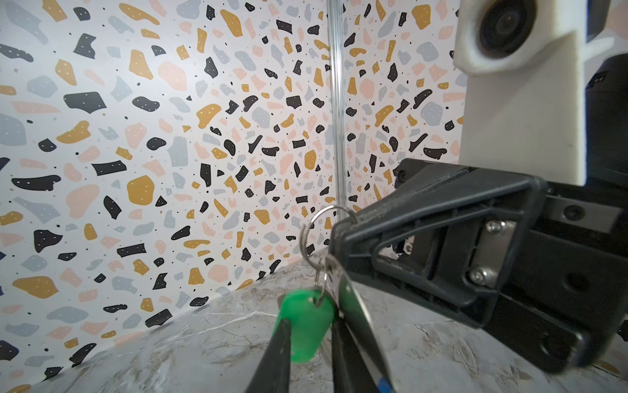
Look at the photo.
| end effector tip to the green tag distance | 0.8 cm |
